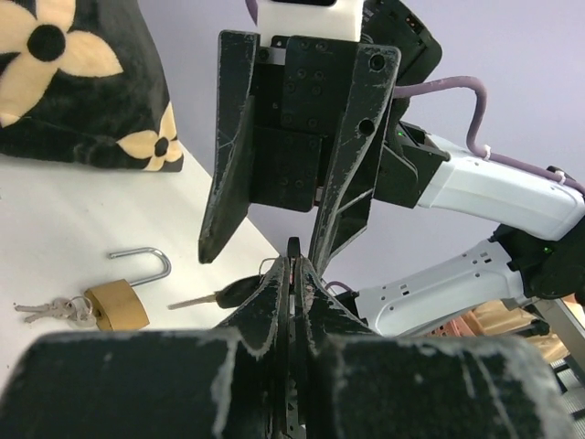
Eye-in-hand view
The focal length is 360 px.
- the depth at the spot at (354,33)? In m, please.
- 0.188m
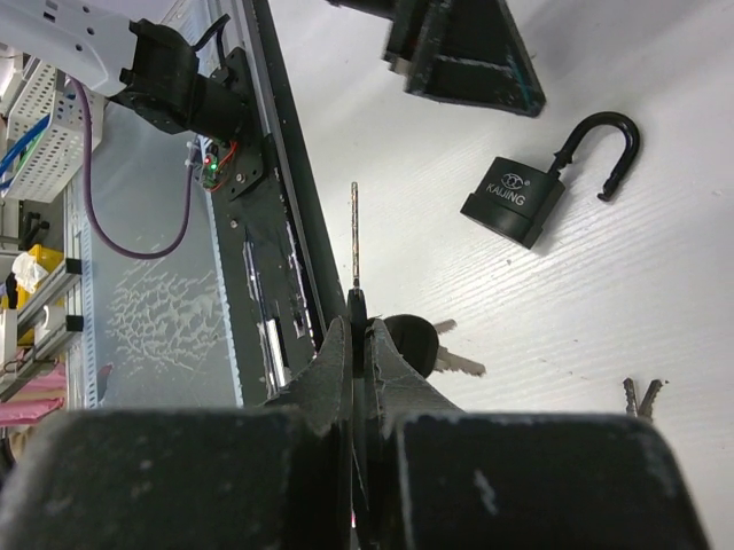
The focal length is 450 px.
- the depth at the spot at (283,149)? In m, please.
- 0.491m
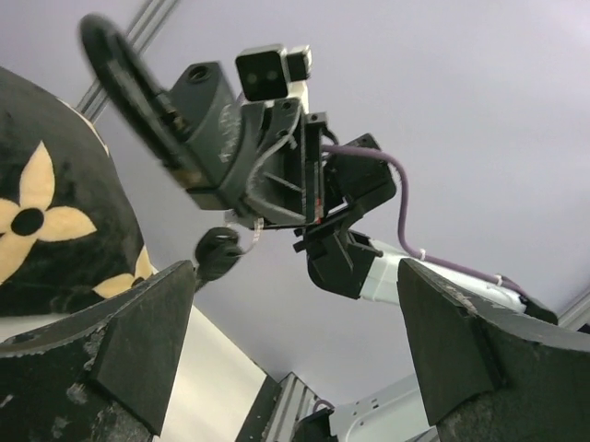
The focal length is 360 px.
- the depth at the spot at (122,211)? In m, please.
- 0.531m
